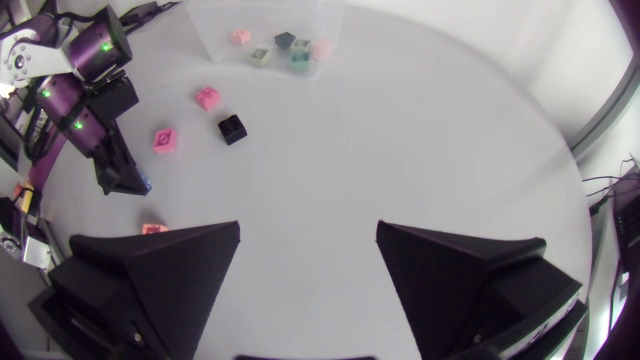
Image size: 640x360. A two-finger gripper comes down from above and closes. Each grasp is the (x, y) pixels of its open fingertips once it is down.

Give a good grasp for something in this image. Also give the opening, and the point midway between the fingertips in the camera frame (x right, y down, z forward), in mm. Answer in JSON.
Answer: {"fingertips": [[217, 140], [249, 123]], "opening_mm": 53, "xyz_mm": [-111, -52, 310]}

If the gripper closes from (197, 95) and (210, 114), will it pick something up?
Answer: Yes

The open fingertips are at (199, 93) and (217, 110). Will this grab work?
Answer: Yes

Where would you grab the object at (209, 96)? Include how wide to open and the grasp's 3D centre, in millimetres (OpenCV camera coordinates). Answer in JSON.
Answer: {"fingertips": [[195, 111], [219, 89]], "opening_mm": 58, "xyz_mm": [-175, -116, 343]}

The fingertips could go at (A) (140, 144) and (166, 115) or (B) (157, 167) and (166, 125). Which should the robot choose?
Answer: B

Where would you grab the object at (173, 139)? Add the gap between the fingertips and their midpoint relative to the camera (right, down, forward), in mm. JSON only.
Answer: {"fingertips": [[153, 159], [180, 127]], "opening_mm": 68, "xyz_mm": [-225, -40, 303]}

